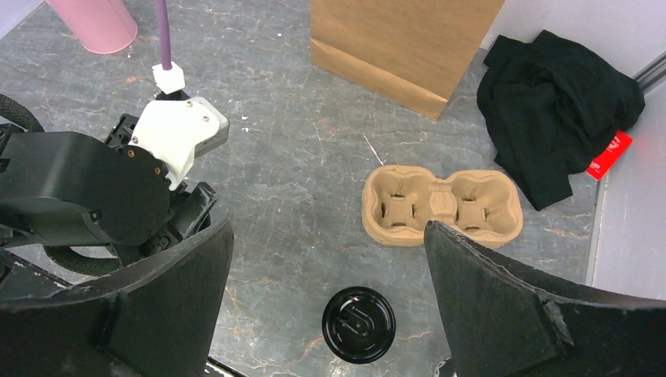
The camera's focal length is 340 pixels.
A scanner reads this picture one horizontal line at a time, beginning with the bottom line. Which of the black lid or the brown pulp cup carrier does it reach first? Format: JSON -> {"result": "the black lid"}
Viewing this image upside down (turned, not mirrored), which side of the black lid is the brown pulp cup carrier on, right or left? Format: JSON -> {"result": "left"}
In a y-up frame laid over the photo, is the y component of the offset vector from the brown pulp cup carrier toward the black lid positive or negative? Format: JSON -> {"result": "negative"}
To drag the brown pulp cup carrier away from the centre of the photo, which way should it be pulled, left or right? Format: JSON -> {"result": "right"}
